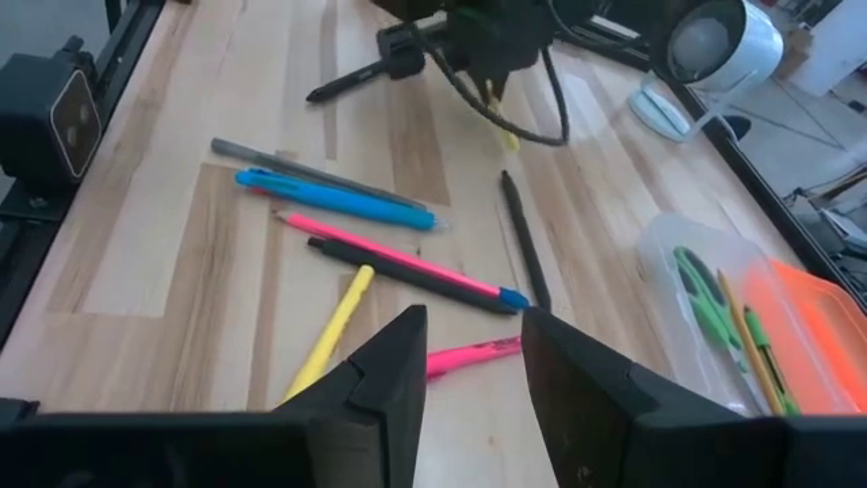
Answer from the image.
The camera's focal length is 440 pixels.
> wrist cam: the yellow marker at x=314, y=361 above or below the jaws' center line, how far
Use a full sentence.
In the tool frame, the yellow marker at x=314, y=361's up/down displacement from the approach line is 7.9 cm down.
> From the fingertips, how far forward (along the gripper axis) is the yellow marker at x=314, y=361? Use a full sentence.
Counting only the direction the gripper points, the yellow marker at x=314, y=361 is ahead of the jaw tips by 9.5 cm.
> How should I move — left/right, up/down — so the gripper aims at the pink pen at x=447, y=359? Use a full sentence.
Aligning the claw with the pink pen at x=447, y=359 in the tool frame takes 0.3 cm to the left and 9.5 cm down.
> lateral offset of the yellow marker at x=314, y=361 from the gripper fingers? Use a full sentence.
Centering the tool tip on the yellow marker at x=314, y=361 calls for a sideways translation of 7.2 cm to the left.
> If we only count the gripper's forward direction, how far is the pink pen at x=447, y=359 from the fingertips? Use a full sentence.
For the fingertips to be even with the pink pen at x=447, y=359, the arm must advance 12.1 cm.
